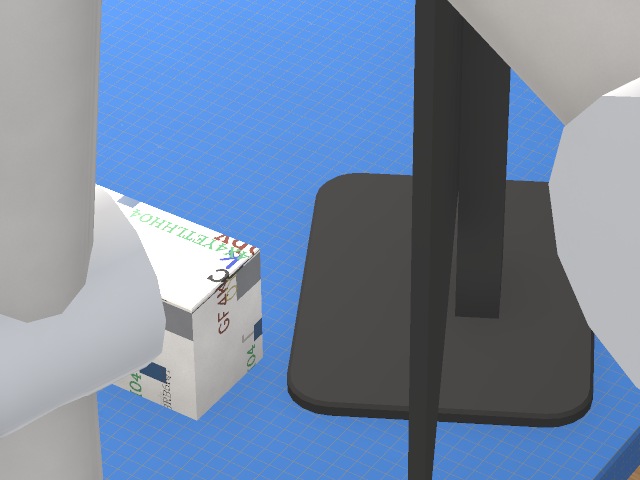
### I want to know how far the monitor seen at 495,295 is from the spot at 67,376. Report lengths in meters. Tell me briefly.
0.38 m

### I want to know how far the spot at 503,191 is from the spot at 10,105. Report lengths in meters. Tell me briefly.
0.44 m

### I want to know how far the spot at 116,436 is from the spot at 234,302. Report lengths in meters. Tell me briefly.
0.10 m

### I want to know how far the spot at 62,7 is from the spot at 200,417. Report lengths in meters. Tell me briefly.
0.45 m

